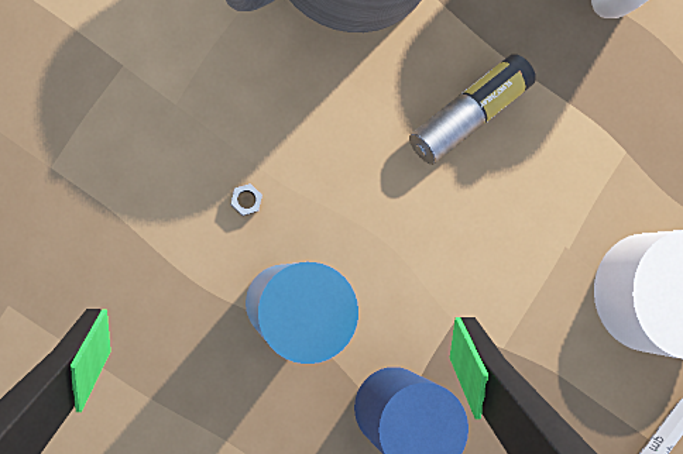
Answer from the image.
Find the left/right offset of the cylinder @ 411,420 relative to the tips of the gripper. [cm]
right: 5.1 cm
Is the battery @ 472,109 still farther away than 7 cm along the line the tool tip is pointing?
yes
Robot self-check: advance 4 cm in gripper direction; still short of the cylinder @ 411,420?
yes
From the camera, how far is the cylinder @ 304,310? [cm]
22.2 cm
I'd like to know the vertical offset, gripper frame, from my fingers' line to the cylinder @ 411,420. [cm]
down: 7.7 cm
